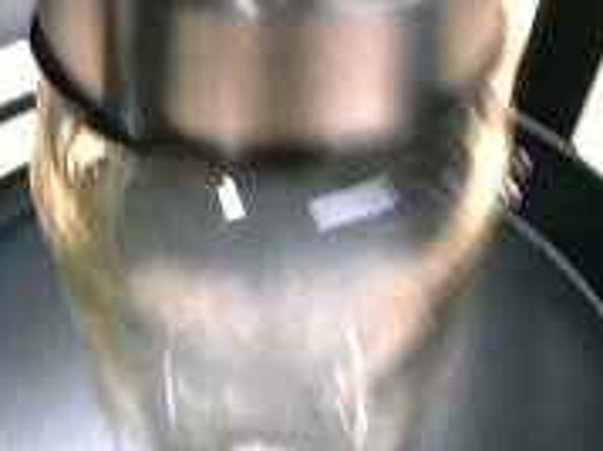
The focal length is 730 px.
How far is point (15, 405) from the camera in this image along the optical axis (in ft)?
0.733

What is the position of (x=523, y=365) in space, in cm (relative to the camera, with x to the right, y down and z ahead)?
(6.8, 4.3, 23.3)

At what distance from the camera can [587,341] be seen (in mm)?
236

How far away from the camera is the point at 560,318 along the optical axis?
9.51 inches

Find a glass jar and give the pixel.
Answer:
(274, 318)

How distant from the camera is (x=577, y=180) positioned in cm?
24.2

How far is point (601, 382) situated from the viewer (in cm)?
22.8

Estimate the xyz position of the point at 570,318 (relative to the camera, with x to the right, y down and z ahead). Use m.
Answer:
(0.086, 0.030, 0.241)

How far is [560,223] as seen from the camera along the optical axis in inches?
9.88

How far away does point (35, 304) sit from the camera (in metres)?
0.248

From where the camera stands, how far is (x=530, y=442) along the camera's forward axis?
21.8 cm
